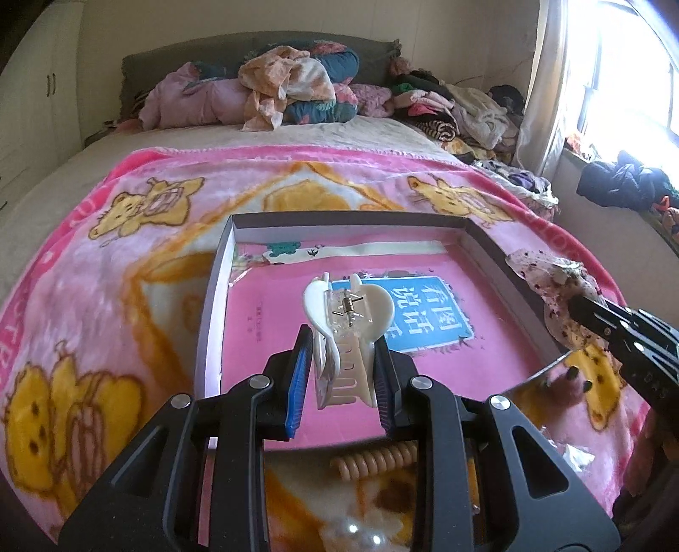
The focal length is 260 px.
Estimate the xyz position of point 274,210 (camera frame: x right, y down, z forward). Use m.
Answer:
(-0.088, -0.082, 0.346)

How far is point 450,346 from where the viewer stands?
0.664 feet

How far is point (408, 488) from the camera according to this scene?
0.114 metres

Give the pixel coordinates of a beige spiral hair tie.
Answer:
[378, 461]

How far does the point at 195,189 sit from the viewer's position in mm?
373

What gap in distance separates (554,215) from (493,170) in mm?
450

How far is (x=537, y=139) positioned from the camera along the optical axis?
118.6 centimetres

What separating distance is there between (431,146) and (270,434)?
1043 mm

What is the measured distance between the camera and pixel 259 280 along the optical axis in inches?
9.43

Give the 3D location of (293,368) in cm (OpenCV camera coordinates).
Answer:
(-1.5, 3.3, 8.2)

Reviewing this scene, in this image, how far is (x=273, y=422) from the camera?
0.062m

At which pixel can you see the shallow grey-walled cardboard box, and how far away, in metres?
(210, 331), 0.161 metres

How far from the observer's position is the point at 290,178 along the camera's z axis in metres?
0.429

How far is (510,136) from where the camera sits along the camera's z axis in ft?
4.179

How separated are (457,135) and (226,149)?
141.7 cm

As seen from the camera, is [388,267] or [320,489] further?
[388,267]

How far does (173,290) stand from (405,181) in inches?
17.41

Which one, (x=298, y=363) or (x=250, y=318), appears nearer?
(x=298, y=363)

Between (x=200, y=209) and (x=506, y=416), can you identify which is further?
(x=200, y=209)
